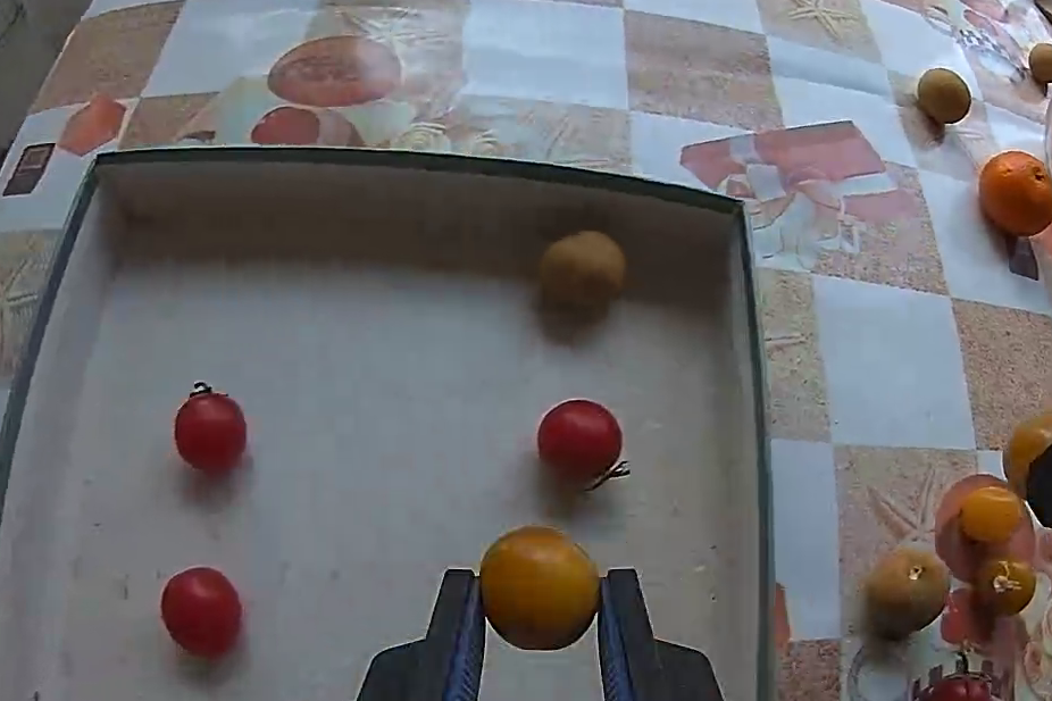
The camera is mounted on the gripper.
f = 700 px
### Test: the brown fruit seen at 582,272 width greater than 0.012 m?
Yes.

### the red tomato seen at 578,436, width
22 mm.

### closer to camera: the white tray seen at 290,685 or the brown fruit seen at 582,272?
The white tray.

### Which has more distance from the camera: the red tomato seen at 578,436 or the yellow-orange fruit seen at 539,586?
The red tomato.

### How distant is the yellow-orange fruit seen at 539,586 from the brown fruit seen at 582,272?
114 mm.

